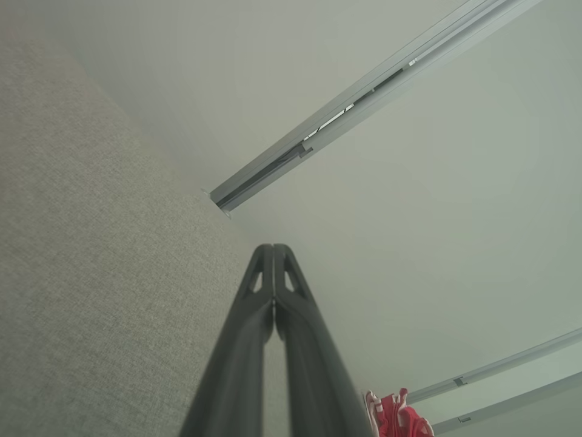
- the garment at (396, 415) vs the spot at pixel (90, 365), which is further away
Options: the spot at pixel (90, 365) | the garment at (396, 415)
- the garment at (396, 415)
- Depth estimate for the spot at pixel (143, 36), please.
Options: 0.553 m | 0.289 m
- 0.553 m
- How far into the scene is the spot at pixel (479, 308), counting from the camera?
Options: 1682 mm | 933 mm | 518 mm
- 933 mm
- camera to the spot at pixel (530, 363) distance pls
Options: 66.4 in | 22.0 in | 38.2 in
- 38.2 in
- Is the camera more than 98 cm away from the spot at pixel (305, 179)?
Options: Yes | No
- No
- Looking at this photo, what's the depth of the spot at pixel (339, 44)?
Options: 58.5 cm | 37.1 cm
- 58.5 cm
